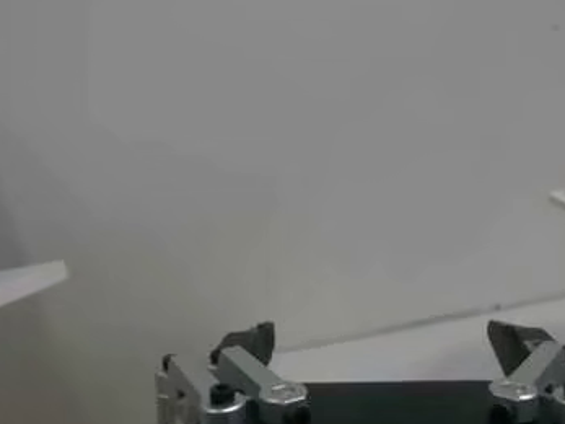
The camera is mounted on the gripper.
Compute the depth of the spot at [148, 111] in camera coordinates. approximately 72.3 cm
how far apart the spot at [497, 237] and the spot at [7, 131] approximately 66.9 cm
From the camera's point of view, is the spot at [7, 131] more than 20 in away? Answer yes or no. yes
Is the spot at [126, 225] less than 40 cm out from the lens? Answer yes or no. no
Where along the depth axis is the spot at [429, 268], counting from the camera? approximately 67.2 cm
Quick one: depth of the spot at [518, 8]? approximately 58.8 cm
